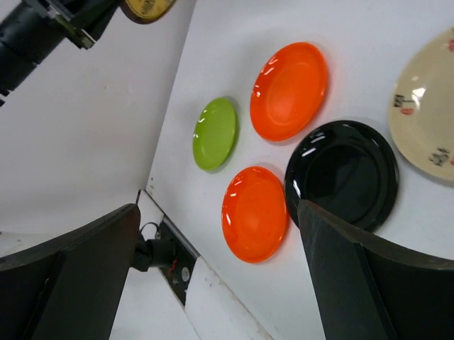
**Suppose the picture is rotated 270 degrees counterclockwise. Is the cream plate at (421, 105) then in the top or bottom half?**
bottom

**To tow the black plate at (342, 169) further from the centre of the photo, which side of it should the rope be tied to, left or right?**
right

